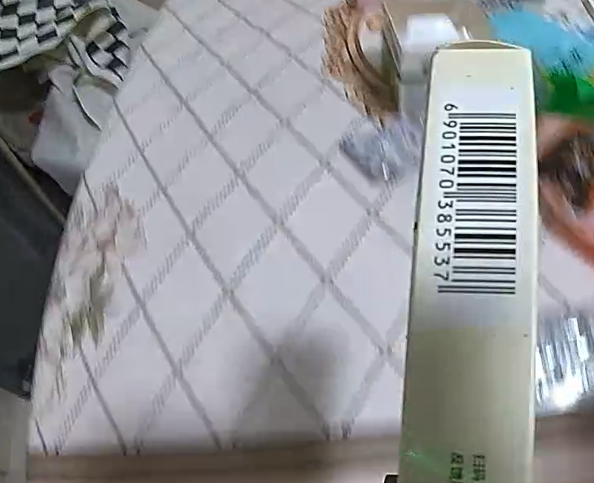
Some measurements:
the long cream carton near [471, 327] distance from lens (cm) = 6.7
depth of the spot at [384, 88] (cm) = 45.2
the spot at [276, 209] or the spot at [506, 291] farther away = spot at [276, 209]
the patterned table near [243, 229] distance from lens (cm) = 38.6
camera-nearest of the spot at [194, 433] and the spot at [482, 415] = spot at [482, 415]
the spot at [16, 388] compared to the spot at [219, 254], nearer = spot at [219, 254]
